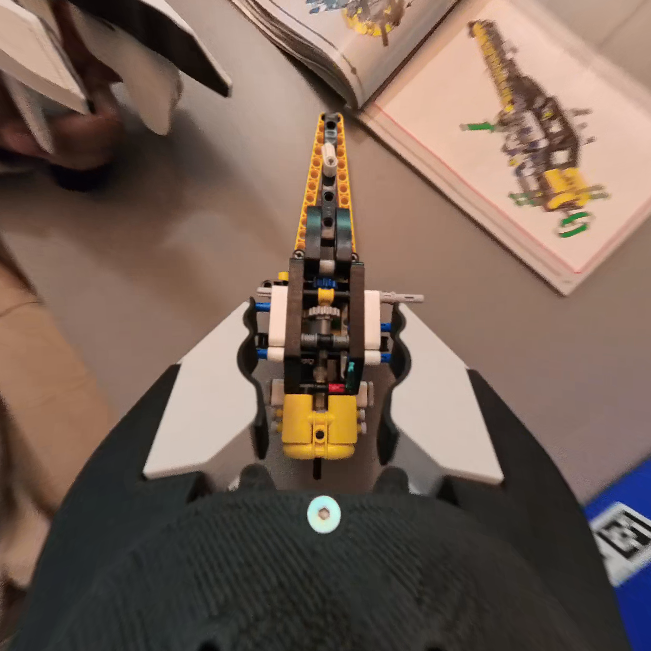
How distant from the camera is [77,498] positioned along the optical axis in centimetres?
5.6

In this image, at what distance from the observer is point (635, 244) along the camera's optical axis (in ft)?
0.58

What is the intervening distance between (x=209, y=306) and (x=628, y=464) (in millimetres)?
302

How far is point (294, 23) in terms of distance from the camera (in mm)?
177

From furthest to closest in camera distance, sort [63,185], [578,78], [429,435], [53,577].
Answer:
[63,185], [578,78], [429,435], [53,577]

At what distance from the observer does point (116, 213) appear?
0.21 meters

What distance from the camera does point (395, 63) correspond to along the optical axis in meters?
0.17

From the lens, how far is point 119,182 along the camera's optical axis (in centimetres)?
20.9

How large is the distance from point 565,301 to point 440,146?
0.436ft

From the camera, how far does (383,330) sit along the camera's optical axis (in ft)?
0.48

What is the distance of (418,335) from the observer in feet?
0.34

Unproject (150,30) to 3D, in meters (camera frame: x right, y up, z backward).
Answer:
(-0.080, 0.136, -0.126)

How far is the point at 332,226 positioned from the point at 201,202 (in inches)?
4.61

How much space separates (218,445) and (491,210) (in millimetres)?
208

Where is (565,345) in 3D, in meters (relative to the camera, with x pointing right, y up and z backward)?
(0.159, -0.013, -0.181)

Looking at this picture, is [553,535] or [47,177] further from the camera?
[47,177]

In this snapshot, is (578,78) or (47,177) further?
(47,177)

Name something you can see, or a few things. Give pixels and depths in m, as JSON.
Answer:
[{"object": "lego model", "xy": [324, 338], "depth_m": 0.136}]
